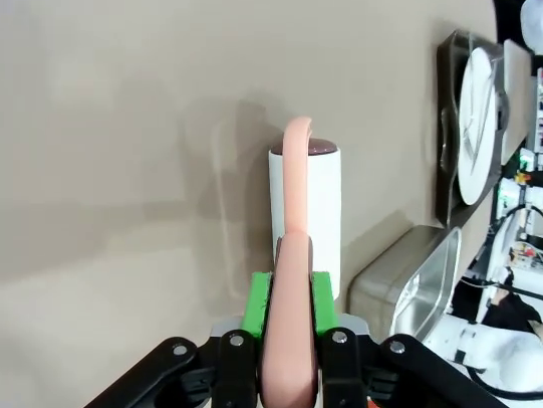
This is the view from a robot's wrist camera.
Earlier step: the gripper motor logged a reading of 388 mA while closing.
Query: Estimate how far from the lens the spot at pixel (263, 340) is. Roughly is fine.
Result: 0.12 m
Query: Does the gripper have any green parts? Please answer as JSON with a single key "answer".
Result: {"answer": "yes"}
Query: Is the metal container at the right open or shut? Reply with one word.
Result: Open
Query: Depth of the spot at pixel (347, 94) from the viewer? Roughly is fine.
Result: 0.28 m
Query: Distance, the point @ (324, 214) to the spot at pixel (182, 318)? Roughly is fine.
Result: 0.10 m
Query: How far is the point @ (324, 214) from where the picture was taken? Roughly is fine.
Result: 0.20 m
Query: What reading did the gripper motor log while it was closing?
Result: 388 mA
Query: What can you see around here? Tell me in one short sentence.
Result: A pink-handled object in a gripper, a white cylinder with a brown end, a metal container, and a dark tray with a white plate.
